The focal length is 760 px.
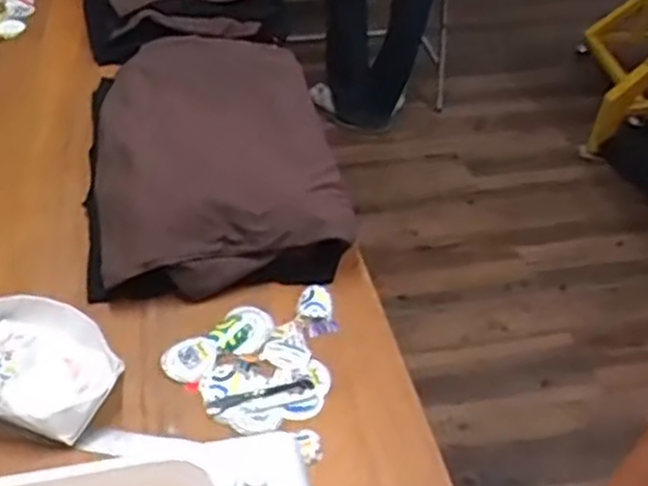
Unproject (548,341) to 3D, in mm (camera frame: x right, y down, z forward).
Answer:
(572, 244, 2041)

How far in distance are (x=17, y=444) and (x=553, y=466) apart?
52.18 inches

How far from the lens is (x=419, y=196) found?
240.6cm

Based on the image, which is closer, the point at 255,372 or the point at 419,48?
the point at 255,372

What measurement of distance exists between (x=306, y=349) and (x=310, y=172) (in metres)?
0.27

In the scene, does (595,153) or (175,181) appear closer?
(175,181)

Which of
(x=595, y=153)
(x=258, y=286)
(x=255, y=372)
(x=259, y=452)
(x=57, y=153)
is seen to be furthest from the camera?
(x=595, y=153)

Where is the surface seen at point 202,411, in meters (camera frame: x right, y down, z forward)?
(-0.137, 0.184, 0.864)

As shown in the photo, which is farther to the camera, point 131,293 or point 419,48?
point 419,48

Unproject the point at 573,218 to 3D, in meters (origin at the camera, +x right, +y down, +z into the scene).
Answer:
(0.779, -0.087, 2.445)

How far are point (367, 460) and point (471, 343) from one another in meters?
1.20

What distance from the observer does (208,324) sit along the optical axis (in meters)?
0.98

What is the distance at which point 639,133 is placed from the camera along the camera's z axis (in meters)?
2.71

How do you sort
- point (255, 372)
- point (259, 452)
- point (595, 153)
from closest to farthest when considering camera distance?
point (259, 452), point (255, 372), point (595, 153)

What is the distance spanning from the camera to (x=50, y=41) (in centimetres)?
143.3

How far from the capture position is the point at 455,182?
2.49 meters

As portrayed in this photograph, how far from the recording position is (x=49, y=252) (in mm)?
993

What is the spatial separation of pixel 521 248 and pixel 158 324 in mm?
1547

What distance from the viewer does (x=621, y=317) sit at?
2.15m

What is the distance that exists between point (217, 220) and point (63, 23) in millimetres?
760

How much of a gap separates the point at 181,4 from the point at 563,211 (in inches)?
59.65

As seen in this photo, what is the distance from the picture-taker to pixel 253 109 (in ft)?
3.69

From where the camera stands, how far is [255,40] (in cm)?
137.2
